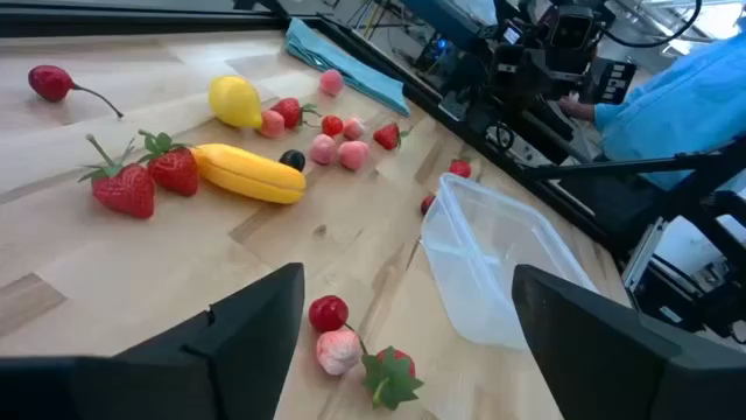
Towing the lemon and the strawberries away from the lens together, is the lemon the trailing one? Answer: No.
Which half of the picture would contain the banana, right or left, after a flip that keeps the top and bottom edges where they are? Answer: Right.
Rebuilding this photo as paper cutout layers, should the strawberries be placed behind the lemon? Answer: No.
